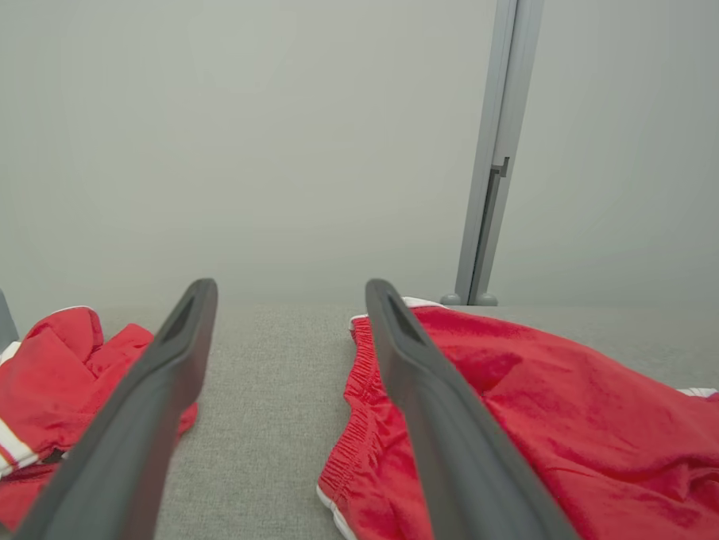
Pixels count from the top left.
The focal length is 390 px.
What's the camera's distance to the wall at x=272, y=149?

65 centimeters.

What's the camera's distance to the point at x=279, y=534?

21 centimeters.

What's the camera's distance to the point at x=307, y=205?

70 centimeters.

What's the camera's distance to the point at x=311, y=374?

33 centimeters.

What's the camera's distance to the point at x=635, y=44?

64 centimeters.

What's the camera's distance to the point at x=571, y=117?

67 centimeters.

